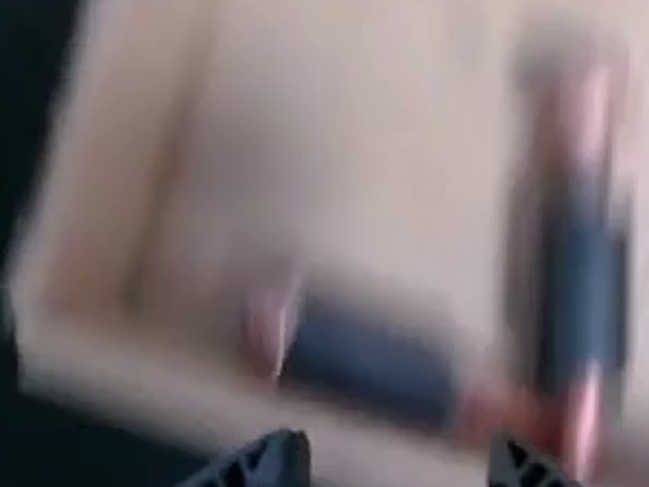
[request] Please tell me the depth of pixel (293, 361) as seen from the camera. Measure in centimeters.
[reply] 20.3 centimeters
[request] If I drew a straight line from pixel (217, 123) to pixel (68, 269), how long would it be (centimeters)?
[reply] 5.0 centimeters
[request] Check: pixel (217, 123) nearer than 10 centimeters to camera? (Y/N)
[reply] N
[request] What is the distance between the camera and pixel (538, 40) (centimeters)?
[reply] 21.1 centimeters
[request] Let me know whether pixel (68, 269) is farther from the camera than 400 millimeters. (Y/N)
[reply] N
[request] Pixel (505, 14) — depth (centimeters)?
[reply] 21.3 centimeters
